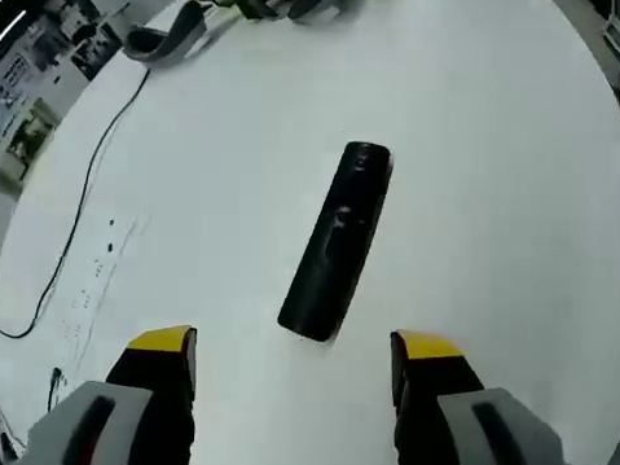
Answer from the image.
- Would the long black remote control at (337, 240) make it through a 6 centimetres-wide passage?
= yes
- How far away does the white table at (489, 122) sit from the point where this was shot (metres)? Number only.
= 0.218
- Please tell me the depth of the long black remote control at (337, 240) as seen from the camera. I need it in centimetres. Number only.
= 19.5
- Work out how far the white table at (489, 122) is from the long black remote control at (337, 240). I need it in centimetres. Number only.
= 19.7
